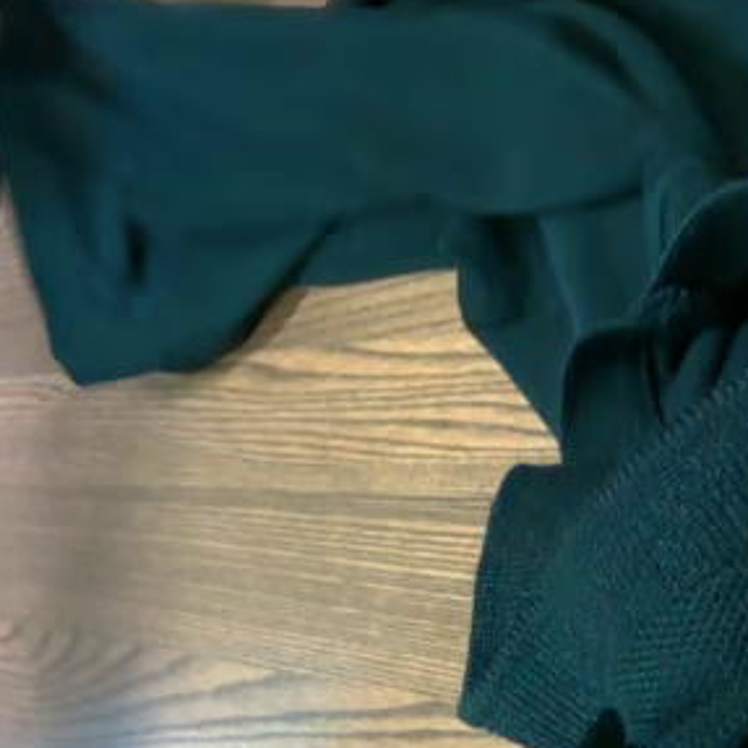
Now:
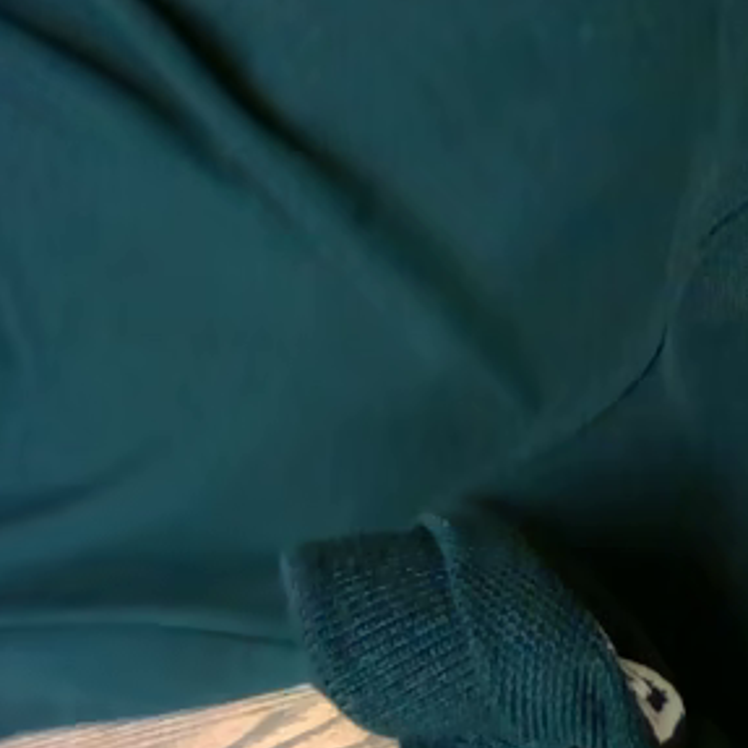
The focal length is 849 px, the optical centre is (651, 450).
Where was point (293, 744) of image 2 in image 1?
[444, 733]
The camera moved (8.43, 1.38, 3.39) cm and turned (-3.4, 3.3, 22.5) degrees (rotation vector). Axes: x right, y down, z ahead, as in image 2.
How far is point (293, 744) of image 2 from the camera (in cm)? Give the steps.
Match in image 1: (444, 733)
Lens distortion: small
Corrected for the turn = (444, 733) rotated by (3.4, -3.3, -22.5) degrees = (512, 748)
Shift in x = 512 − 293 = 219 px
Pixels from centre = 512 − 651 = -139 px
Depth = (focal length × move right − pixels from centre × move ahead) ÷ shift = (849 × 8.43 − (-139) × 3.39) ÷ 219 = (7157.07 − (-471.21)) ÷ 219 = 7628.28 ÷ 219 = 34.8 cm
